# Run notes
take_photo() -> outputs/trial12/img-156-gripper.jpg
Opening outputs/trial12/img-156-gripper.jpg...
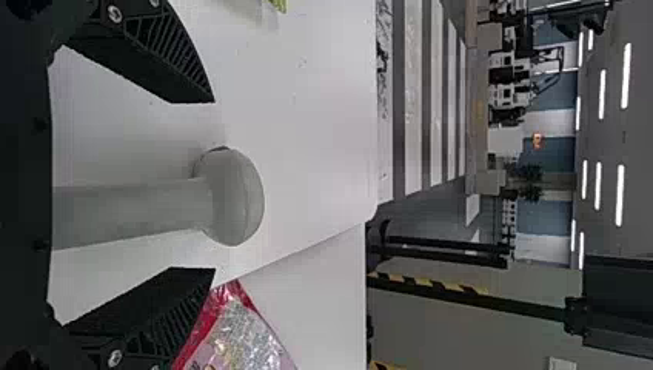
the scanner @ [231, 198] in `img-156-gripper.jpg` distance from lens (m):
0.21
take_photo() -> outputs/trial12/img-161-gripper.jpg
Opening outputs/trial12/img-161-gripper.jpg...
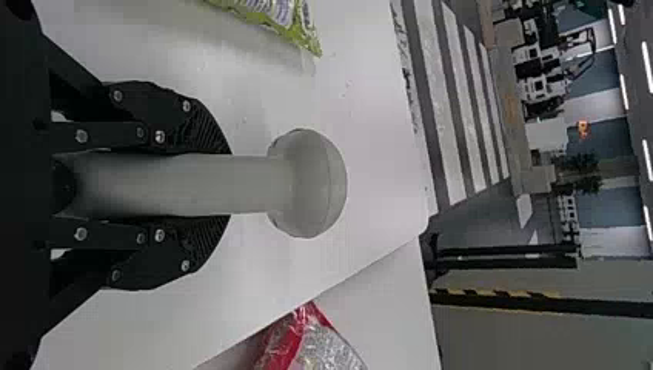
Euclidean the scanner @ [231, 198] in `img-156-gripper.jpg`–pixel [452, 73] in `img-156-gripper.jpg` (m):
5.14
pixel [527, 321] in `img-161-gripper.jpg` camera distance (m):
1.95
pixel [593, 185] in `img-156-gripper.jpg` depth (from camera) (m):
9.28
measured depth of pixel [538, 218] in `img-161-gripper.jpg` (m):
8.16
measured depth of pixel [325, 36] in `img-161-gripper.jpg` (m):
0.42
